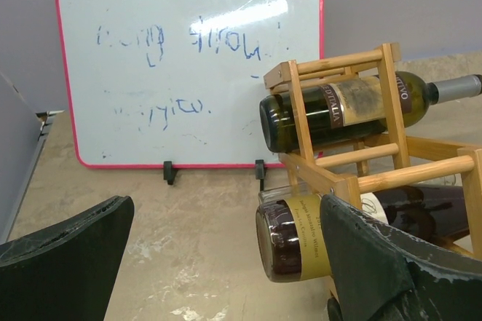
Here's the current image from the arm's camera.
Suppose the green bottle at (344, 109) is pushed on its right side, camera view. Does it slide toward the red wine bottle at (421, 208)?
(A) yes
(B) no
B

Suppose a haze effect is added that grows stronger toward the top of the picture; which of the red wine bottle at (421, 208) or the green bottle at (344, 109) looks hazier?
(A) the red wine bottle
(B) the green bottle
B

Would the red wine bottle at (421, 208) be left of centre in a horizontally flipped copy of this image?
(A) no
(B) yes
B

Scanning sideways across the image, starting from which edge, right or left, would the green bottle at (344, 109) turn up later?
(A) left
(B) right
A

